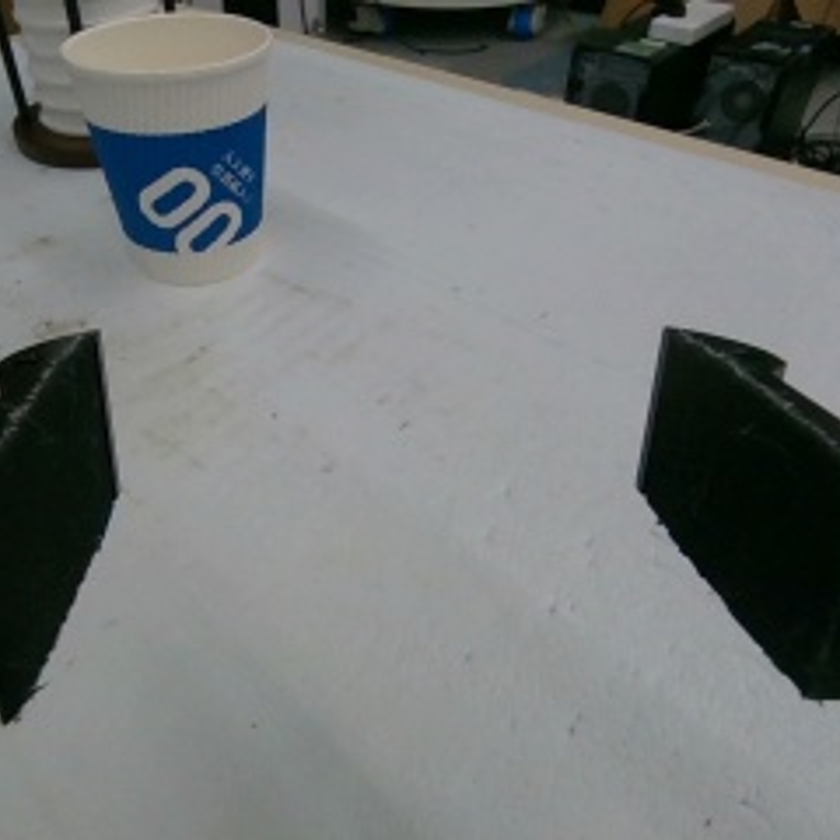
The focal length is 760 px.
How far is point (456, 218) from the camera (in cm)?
36.7
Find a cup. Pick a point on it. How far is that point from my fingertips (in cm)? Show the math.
Where the fingertips would meet: pixel (378, 463), depth ≈ 11.2 cm
Cup: pixel (162, 120), depth ≈ 27.4 cm
Forward = object depth - fingertip depth = 27.4 - 11.2 = 16.2 cm
Right of the fingertips ≈ -6.5 cm
Down from the fingertips ≈ -11.4 cm
Distance = √(forward² + right² + down²) = √(16.2² + (-6.5)² + (-11.4)²) = 20.8 cm
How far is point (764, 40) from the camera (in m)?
1.528
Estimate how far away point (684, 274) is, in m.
0.324
